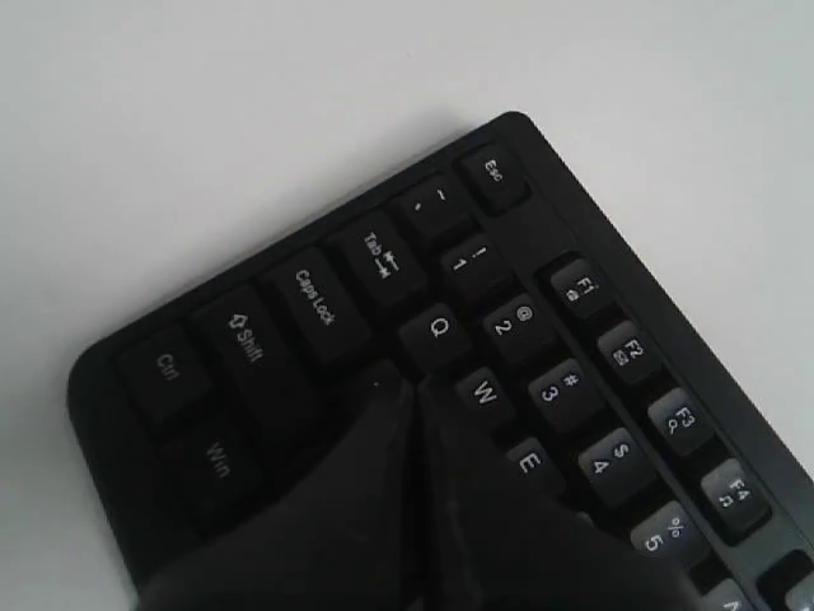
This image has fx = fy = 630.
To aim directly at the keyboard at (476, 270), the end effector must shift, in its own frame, up.
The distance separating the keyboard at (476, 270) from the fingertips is 0.055 m.
